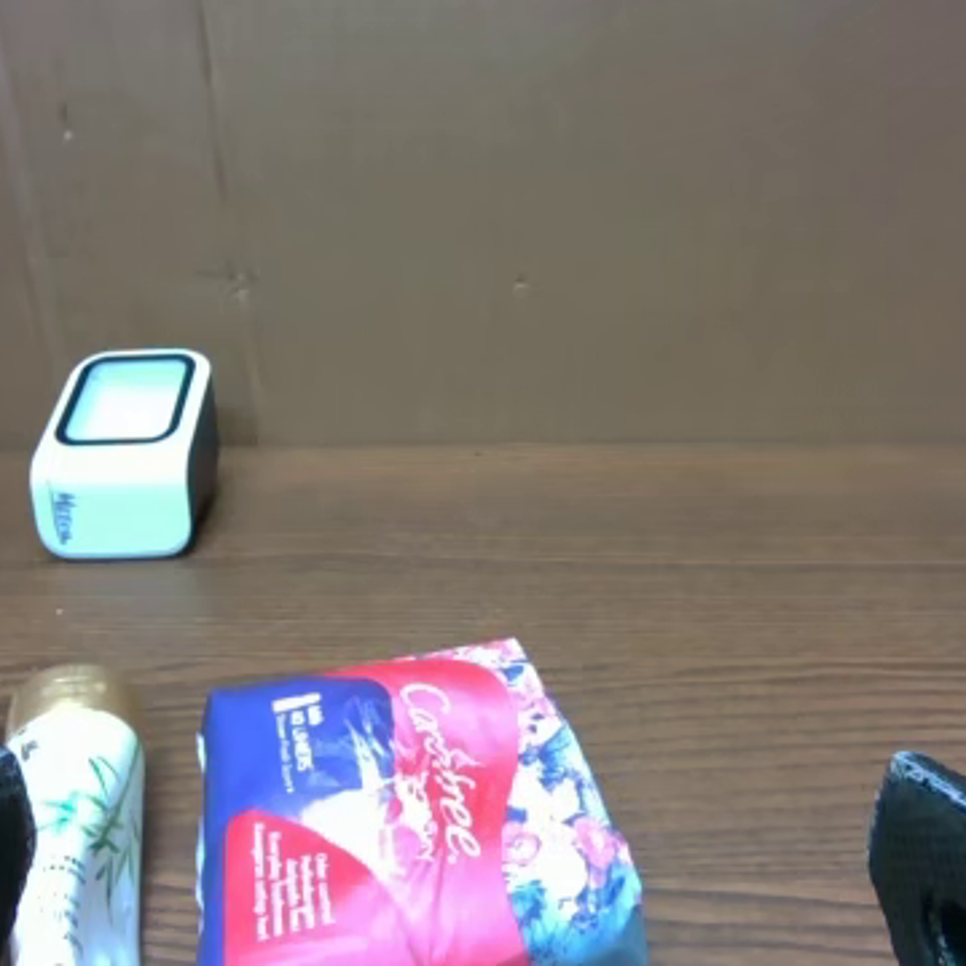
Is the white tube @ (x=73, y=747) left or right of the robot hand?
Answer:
left
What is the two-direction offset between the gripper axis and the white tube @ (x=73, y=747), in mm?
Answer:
125 millimeters left, 131 millimeters down
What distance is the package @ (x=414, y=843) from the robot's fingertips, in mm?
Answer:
162 millimeters
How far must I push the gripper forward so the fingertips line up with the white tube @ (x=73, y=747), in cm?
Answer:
15.4 centimeters
